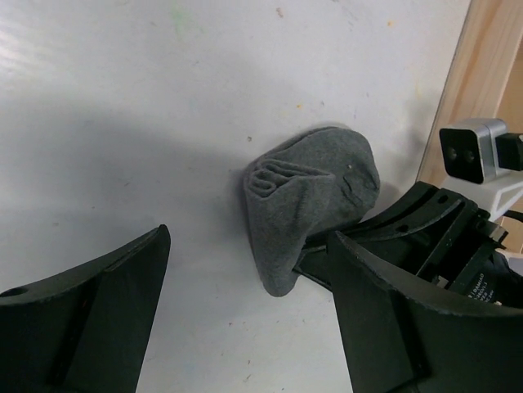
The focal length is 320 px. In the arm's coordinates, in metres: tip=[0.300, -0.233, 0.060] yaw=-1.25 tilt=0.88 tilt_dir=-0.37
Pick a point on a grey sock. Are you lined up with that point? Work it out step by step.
Grey sock: at (315, 184)
Where the gripper would land if lowered straight down: (199, 212)
Offset right in the image ≈ 0.056 m
Offset up in the image ≈ 0.016 m
Image right, in the arm's axes = (cos(yaw), sin(yaw)) = (cos(-1.25), sin(-1.25)) = (0.315, -0.949)
Image up, in the arm's axes = (-sin(yaw), cos(yaw)) = (0.949, 0.315)
Move = offset right × image right + offset up × image up = 0.056 × (0.315, -0.949) + 0.016 × (0.949, 0.315) = (0.033, -0.048) m
Goal = tip + move = (0.300, -0.233) + (0.033, -0.048) = (0.333, -0.281) m
Distance to move = √(0.033² + (-0.048)²) = 0.058 m
Lined up (within 0.02 m)? 0.058 ≥ 0.02, so no
